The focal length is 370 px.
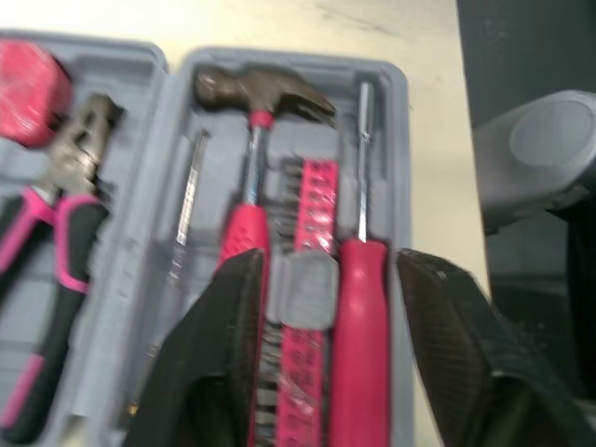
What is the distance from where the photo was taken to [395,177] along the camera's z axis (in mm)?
178

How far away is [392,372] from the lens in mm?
146

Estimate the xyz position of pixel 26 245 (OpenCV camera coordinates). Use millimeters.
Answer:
(-121, 9, 160)

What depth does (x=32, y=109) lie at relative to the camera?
0.180m

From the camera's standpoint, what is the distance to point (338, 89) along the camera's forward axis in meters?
0.196

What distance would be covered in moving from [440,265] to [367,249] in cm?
7.9

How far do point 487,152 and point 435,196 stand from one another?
155 mm

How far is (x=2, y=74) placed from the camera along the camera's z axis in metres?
0.186

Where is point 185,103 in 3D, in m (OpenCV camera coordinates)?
(-0.058, -0.061, 0.185)

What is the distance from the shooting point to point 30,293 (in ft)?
0.512

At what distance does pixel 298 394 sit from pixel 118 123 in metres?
0.156

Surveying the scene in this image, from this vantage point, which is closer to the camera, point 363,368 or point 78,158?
point 363,368

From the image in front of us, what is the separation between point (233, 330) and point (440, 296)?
40mm

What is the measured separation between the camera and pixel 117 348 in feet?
0.473

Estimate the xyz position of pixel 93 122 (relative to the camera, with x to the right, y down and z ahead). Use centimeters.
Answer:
(-10.4, -5.1, 18.1)

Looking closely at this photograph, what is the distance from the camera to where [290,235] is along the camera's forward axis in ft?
0.552

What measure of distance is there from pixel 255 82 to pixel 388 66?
0.070 meters

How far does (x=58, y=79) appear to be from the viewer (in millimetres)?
189

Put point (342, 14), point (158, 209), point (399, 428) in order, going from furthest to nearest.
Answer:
point (342, 14)
point (158, 209)
point (399, 428)

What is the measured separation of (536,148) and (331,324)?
0.741 ft

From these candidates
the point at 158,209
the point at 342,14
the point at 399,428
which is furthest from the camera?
the point at 342,14

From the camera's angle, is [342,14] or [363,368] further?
[342,14]

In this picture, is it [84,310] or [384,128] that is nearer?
[84,310]
